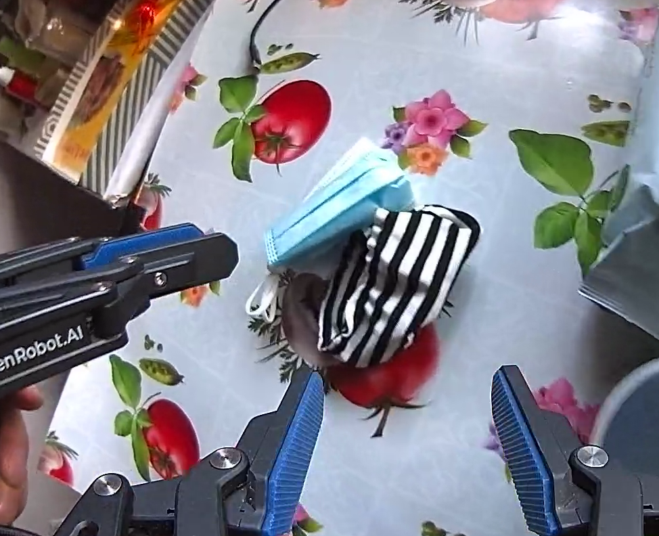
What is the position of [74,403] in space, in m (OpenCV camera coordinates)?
(-0.247, 0.123, 0.325)

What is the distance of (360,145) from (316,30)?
0.13 meters

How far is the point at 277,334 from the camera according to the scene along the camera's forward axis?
25.5 centimetres

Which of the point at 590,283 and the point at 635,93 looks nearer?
the point at 590,283

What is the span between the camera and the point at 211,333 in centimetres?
28.1

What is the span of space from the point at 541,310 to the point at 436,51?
178mm

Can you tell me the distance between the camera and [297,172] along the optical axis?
0.27 meters

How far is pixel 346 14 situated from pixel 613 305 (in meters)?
0.28

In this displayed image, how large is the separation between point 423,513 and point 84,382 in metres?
0.31

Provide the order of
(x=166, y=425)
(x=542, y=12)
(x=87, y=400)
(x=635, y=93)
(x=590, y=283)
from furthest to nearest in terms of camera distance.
1. (x=87, y=400)
2. (x=166, y=425)
3. (x=542, y=12)
4. (x=635, y=93)
5. (x=590, y=283)

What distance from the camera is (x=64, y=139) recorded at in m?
0.49

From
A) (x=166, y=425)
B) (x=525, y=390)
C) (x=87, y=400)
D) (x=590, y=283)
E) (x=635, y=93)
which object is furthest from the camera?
(x=87, y=400)

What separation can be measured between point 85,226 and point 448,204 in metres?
0.39

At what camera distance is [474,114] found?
221mm

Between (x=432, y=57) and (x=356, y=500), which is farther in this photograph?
(x=432, y=57)

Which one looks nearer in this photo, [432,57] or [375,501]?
[375,501]

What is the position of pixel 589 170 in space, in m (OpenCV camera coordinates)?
(0.135, -0.053, 0.184)

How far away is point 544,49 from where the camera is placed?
207mm

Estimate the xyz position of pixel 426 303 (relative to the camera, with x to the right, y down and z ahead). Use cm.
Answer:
(4.4, 1.6, 18.5)

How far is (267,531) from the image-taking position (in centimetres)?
6.6

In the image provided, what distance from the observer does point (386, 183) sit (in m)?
0.20

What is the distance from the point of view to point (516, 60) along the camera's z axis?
0.702ft

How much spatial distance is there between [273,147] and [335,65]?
7.4 centimetres
